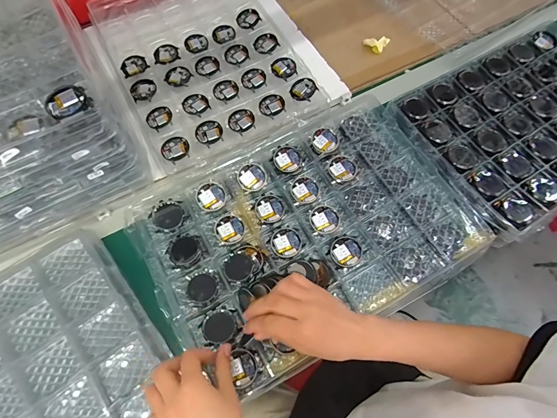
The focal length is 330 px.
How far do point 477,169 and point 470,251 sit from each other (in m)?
0.17

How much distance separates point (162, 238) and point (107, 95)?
0.673 ft

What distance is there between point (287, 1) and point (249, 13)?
0.15 meters

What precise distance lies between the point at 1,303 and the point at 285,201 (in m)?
0.41

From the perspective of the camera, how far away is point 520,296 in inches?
47.88

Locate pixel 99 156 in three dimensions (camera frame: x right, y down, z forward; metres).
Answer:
(-0.226, -0.067, 0.416)

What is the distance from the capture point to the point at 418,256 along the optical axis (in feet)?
1.56

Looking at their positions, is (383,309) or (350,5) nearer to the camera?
(383,309)

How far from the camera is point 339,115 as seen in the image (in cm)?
56.3

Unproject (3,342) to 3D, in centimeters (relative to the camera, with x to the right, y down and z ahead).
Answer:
(-35.4, 17.2, 42.5)

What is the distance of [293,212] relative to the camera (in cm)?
50.3

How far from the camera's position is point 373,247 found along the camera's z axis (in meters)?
0.48

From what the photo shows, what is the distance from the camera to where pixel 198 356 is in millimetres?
371

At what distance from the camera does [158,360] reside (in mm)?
416

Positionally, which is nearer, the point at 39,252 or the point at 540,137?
the point at 39,252

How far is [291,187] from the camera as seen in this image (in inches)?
20.20

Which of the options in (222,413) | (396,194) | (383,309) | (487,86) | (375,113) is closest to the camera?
(222,413)

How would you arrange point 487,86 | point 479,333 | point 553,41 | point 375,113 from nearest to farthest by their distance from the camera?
1. point 479,333
2. point 375,113
3. point 487,86
4. point 553,41

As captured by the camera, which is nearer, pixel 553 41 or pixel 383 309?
pixel 383 309

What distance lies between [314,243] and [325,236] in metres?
0.02

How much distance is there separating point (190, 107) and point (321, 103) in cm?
22.2

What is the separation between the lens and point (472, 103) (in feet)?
1.97

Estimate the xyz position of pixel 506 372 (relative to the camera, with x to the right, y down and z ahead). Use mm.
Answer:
(246, 176, 356)
